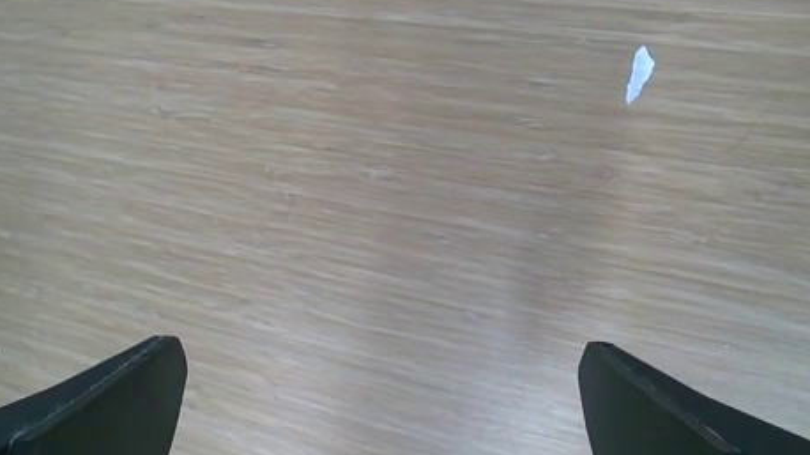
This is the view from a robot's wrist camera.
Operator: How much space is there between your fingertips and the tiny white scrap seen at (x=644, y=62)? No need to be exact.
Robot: About 11 in
